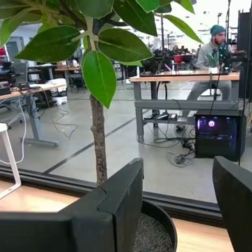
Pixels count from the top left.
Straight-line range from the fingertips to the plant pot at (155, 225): 15.5 centimetres.
